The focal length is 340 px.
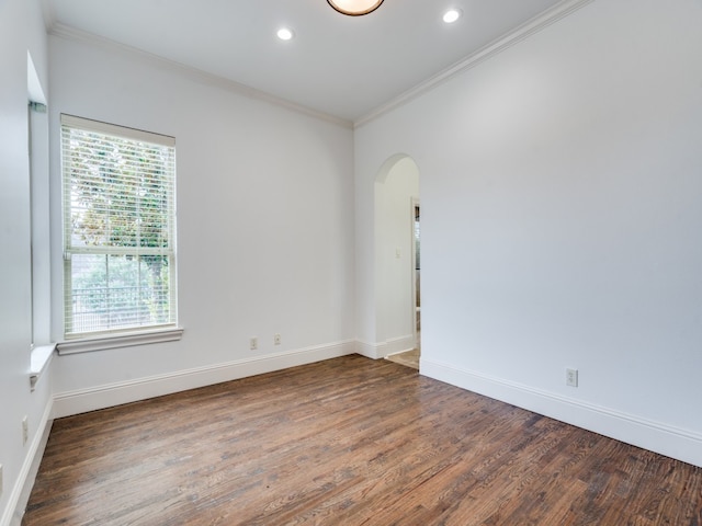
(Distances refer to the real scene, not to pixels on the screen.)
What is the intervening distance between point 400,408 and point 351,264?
2044 millimetres

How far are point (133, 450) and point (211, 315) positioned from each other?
1.31 m

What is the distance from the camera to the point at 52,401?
250cm

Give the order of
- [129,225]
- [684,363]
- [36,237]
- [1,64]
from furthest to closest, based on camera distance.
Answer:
[129,225]
[36,237]
[684,363]
[1,64]

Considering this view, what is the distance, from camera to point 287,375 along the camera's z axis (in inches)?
139

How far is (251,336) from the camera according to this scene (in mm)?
3498

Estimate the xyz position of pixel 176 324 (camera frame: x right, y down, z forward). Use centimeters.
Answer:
(-160, 57, 308)

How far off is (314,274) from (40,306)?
2396mm

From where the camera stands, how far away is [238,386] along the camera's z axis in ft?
10.6

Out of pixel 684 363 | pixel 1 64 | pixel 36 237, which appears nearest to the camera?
pixel 1 64

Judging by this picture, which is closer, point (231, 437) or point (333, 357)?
point (231, 437)

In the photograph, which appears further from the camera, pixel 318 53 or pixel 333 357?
pixel 333 357

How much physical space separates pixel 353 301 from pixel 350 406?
1.72 meters

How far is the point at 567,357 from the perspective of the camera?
2.46 metres

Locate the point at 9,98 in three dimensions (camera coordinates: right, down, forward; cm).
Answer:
(-159, -77, 157)

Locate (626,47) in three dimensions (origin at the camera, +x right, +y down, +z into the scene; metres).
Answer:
(1.78, -1.39, 2.17)

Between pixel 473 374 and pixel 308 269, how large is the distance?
2.07 meters

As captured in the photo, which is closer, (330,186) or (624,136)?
(624,136)

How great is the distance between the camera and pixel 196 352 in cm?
317

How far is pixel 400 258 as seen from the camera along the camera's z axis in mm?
4363

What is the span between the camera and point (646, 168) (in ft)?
6.88

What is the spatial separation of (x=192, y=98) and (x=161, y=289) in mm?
1809

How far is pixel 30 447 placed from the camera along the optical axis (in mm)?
1845
